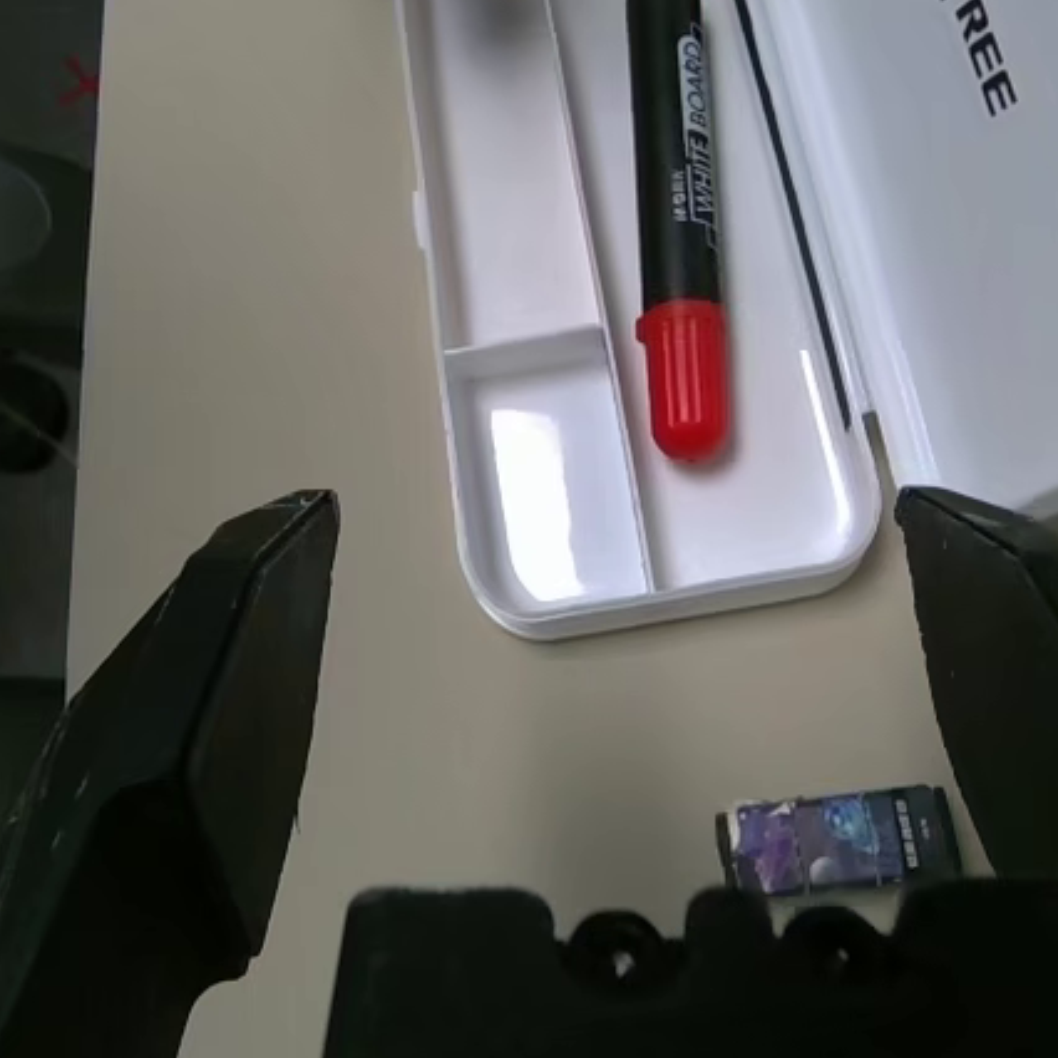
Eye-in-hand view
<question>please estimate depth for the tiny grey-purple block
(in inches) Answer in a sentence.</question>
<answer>It's about 7.0 inches away.</answer>
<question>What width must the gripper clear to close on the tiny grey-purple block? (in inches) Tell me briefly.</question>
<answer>Close to 0.6 inches.</answer>
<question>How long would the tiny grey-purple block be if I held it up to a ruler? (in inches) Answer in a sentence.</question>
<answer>It comes to about 1.6 inches.</answer>
